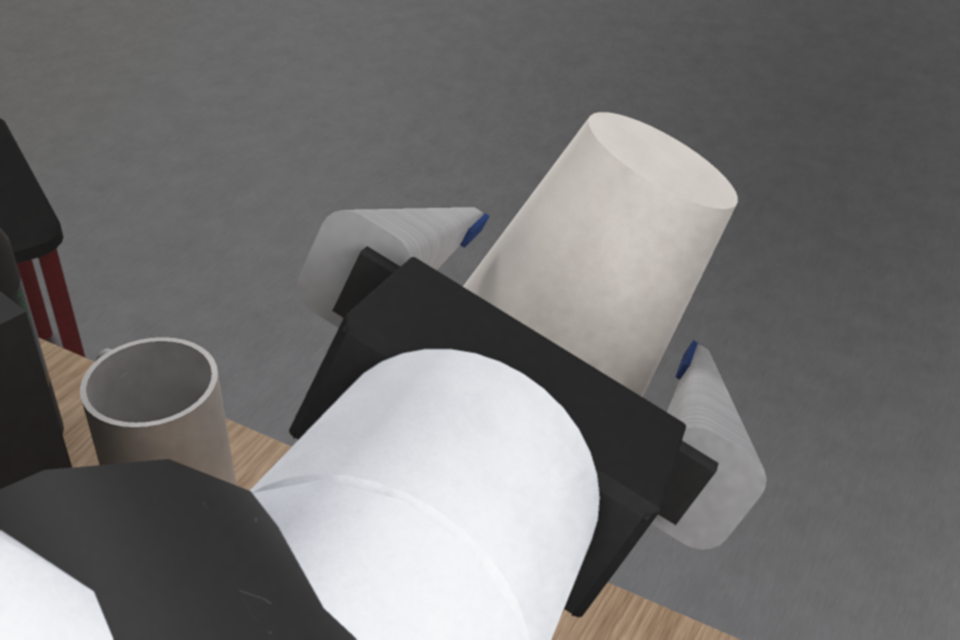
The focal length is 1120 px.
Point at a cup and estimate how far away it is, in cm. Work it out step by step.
Pixel: (610, 246)
Endpoints: (534, 191), (694, 290)
Span in the image = √((694 - 534)² + (290 - 191)²) = 188 px
Real span ≈ 7.0 cm
Distance from the camera = focal length × real span / span in the image = 1120 × 7.0 / 188 = 41.7 cm
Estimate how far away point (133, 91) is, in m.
2.88
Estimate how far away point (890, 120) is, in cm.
284.0
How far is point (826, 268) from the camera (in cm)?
233.4
